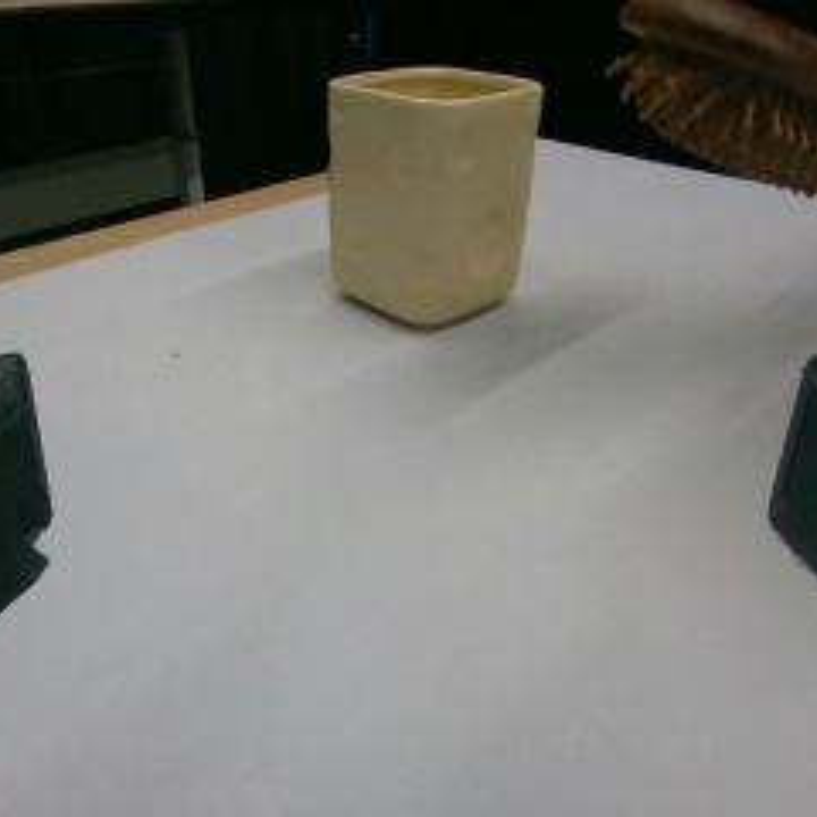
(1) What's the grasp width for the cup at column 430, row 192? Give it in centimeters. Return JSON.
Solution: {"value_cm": 10.2}
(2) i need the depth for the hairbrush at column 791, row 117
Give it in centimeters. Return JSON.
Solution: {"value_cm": 23.7}
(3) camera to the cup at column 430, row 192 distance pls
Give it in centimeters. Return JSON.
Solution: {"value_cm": 33.1}
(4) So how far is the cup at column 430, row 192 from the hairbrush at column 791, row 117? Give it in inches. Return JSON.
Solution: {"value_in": 5.6}
